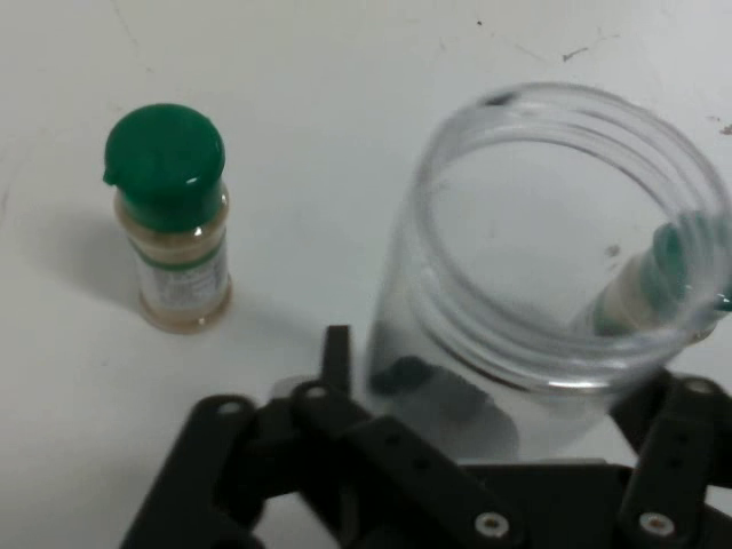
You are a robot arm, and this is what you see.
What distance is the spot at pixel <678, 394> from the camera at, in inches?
About 5.8 inches.
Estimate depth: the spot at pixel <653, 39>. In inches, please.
About 17.1 inches.
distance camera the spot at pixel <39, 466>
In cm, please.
It's roughly 26.3 centimeters from the lens.
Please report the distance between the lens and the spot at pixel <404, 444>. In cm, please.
I'd say 11.5 centimeters.
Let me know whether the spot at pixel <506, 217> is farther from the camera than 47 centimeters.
no
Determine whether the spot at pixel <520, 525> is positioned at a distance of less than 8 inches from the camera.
yes
